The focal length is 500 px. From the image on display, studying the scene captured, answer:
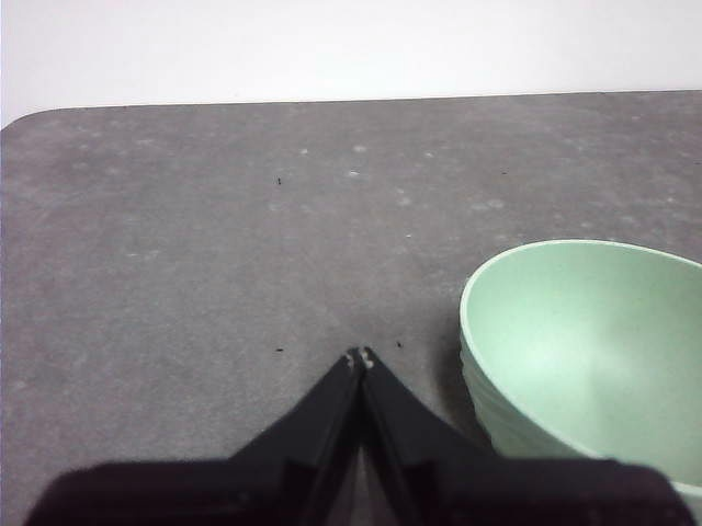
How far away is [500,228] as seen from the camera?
0.43 meters

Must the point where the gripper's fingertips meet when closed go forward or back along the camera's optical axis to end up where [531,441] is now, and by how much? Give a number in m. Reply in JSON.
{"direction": "forward", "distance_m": 0.045}

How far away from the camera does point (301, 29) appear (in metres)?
0.70

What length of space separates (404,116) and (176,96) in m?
0.34

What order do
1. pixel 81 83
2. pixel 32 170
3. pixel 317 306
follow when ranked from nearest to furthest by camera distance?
pixel 317 306 → pixel 32 170 → pixel 81 83

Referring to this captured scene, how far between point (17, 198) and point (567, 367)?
496 millimetres

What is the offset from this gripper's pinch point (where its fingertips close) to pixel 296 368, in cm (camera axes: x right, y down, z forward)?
(-3.7, 3.5, 15.9)

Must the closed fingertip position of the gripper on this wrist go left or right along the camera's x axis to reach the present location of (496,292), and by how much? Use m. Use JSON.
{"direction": "right", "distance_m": 0.070}

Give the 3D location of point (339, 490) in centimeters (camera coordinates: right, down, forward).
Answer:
(-0.4, 4.4, 9.7)

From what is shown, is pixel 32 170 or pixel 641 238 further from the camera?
pixel 32 170

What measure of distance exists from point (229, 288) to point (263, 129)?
35.2 centimetres

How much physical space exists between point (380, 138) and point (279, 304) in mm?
347

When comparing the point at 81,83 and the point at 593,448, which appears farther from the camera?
the point at 81,83

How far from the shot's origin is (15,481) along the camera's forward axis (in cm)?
23.0

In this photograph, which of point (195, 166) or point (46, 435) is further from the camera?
point (195, 166)

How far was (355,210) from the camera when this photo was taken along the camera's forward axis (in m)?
0.46

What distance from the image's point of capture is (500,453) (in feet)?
0.69

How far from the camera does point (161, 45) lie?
69.2cm

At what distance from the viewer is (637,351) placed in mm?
272

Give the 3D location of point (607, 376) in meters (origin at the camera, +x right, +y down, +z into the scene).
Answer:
(0.136, 0.062, 0.274)

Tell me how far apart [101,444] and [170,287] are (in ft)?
0.43

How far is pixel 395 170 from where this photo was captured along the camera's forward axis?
0.54 metres

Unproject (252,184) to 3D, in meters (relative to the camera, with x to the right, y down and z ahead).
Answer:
(-0.109, -0.081, 0.507)

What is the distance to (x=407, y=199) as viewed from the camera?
482 mm

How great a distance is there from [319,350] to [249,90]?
0.55 meters

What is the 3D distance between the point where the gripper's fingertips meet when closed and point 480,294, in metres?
0.12

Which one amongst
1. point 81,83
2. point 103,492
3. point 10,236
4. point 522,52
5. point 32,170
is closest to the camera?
point 103,492
